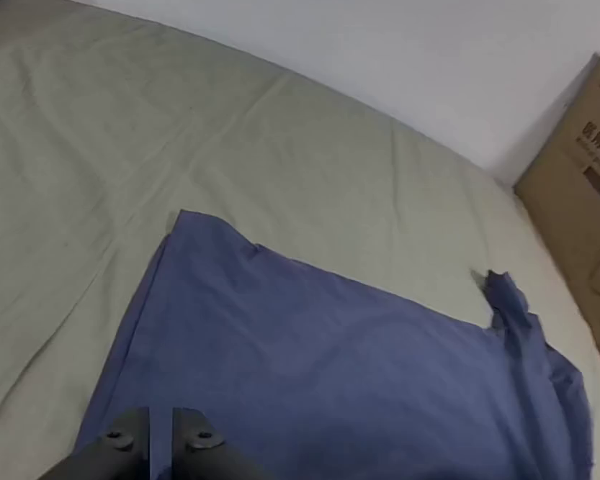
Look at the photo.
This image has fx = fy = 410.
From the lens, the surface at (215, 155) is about 20in away.
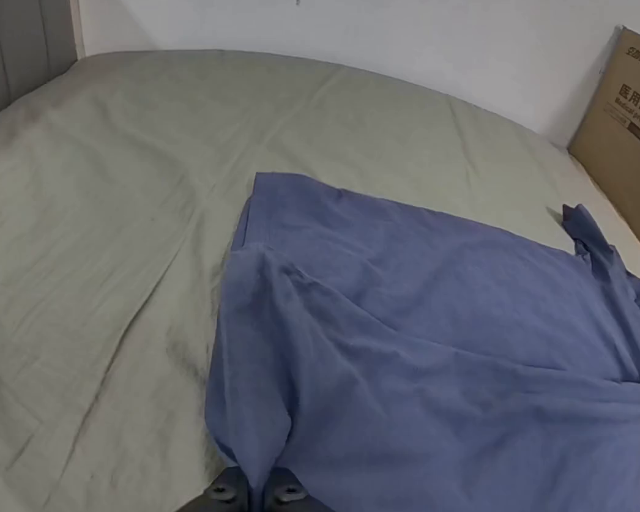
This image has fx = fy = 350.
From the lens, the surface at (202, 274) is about 10in away.
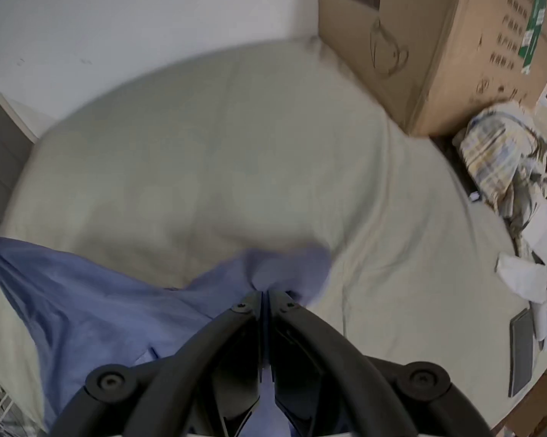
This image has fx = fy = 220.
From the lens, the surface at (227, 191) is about 13in away.
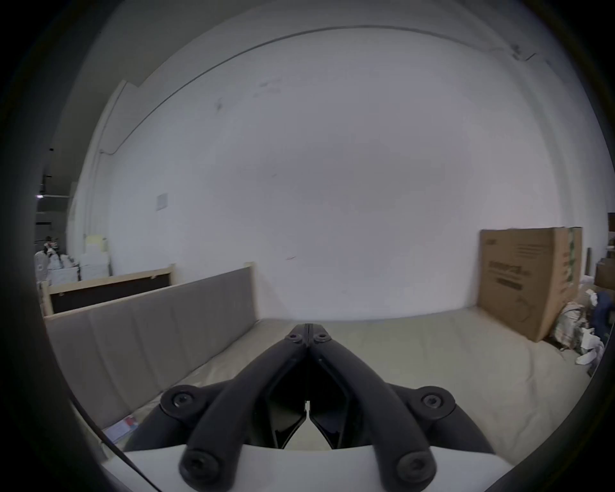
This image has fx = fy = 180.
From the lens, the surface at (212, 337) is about 27in away.
